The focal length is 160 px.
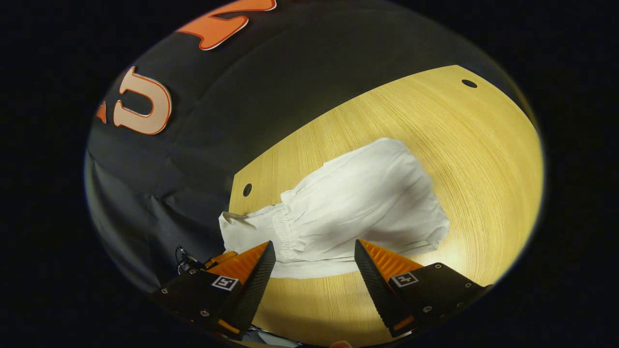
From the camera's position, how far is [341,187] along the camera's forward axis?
0.295 meters

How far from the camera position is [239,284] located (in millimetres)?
64

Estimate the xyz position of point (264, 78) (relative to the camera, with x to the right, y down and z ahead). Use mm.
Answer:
(-118, -290, 309)

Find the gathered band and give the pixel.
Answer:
(283, 232)

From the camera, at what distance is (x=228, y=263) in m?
0.091

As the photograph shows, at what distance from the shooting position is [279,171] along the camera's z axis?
49.3 cm

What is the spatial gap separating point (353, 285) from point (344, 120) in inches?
18.34

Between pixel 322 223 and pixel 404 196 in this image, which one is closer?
pixel 404 196

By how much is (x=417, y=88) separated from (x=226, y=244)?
87.6 cm

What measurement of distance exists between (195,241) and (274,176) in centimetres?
79.9

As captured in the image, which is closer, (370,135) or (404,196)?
(404,196)

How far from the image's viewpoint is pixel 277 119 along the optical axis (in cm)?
45.9

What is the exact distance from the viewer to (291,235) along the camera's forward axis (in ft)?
0.983

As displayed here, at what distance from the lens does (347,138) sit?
0.382 meters

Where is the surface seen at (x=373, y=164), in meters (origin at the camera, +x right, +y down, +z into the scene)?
(0.117, -0.028, 0.269)

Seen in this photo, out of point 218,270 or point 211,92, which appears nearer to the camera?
point 218,270

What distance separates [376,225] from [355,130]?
0.920ft

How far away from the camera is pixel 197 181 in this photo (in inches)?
21.54
